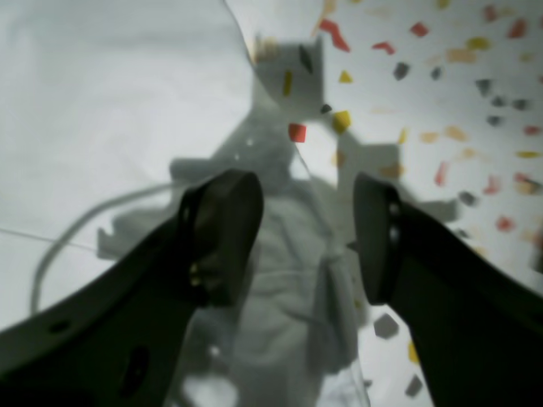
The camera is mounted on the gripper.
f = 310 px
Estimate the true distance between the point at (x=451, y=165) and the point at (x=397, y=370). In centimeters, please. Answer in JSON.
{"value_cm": 11.3}
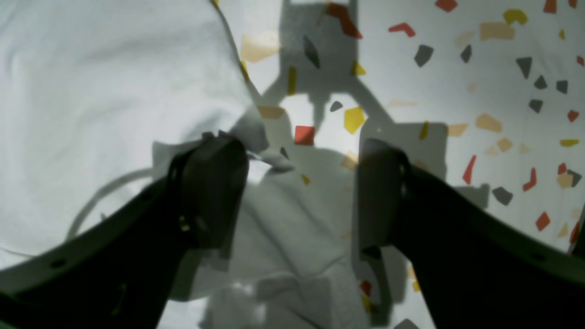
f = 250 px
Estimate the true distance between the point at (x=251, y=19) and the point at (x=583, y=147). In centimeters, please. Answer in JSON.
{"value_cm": 21.0}
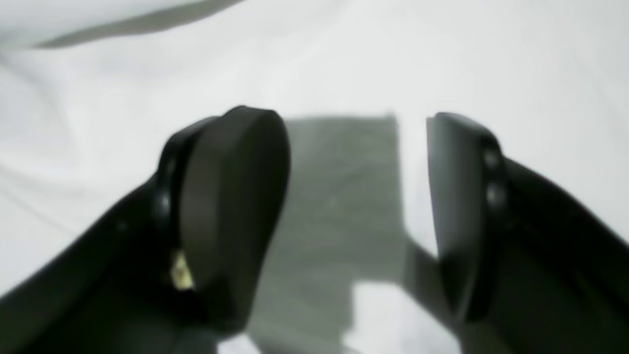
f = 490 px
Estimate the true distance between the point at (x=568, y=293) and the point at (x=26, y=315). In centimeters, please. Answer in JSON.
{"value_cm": 7.3}
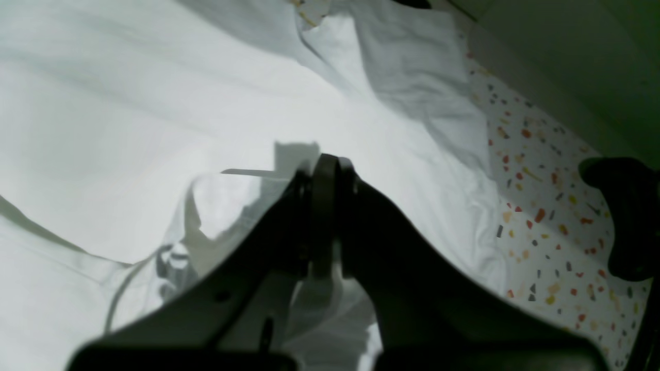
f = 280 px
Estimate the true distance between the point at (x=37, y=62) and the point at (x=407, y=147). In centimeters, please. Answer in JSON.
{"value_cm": 31.7}
